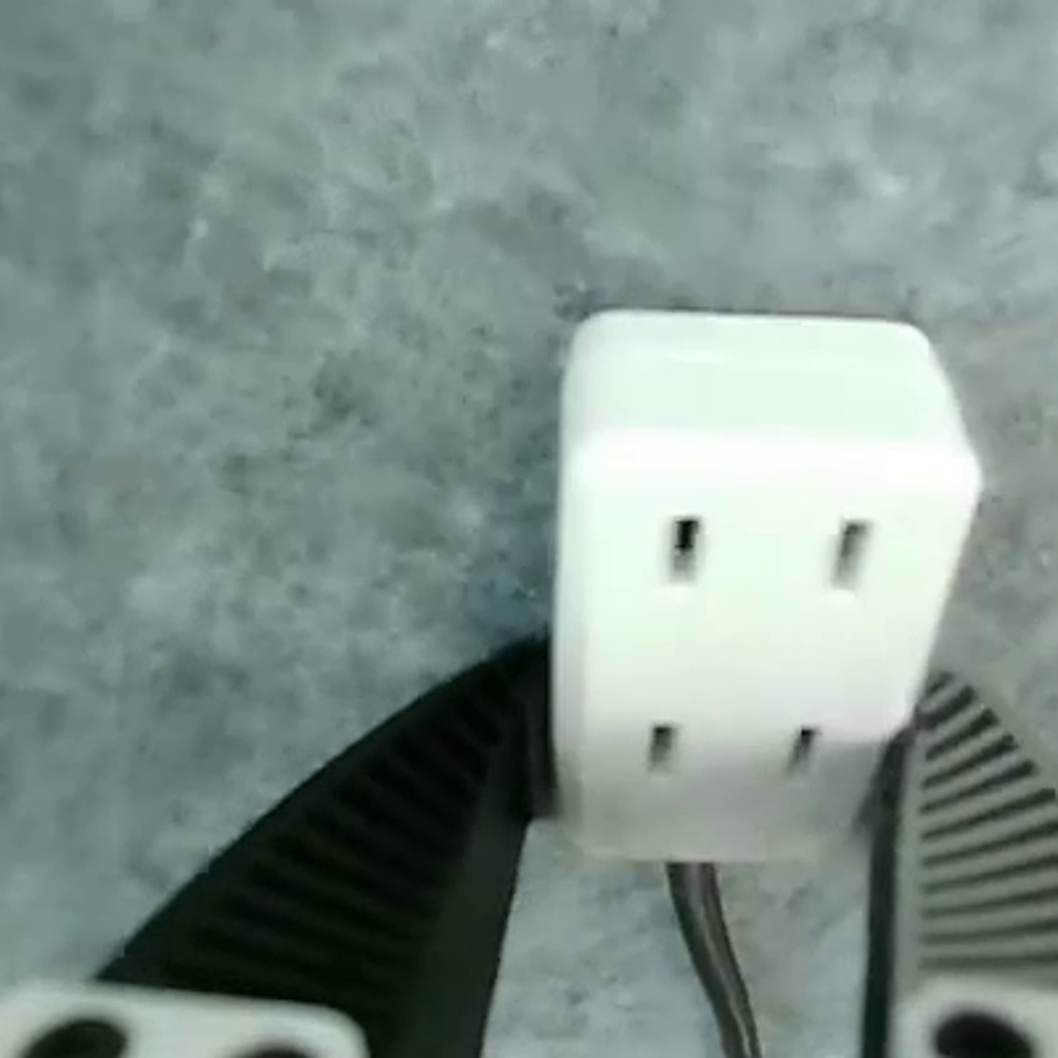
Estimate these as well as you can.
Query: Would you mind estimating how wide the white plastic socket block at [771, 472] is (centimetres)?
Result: Around 3.2 centimetres
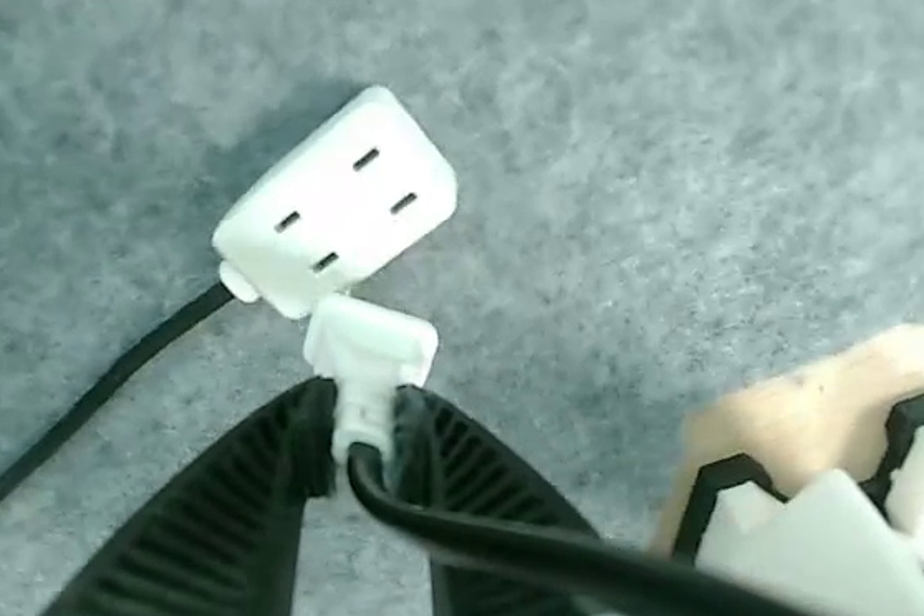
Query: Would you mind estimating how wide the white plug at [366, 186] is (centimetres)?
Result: Around 3.0 centimetres
